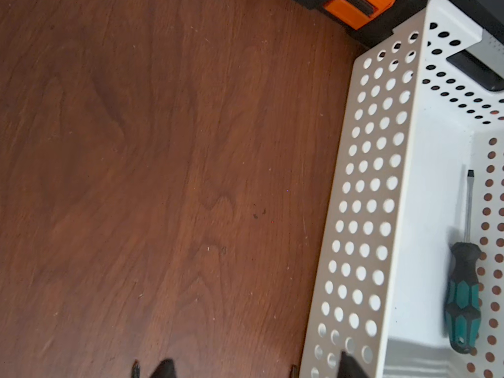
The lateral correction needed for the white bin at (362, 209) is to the right.
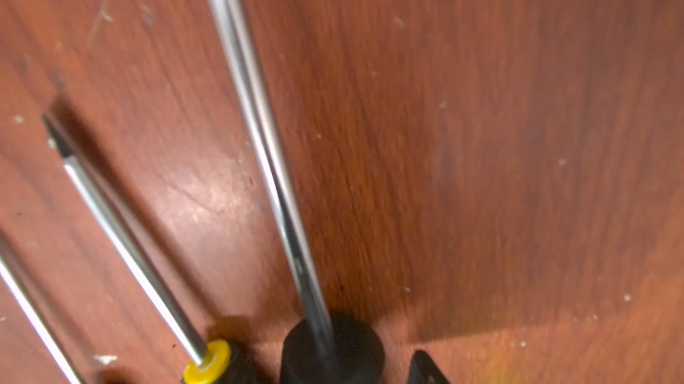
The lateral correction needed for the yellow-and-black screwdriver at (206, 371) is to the left.
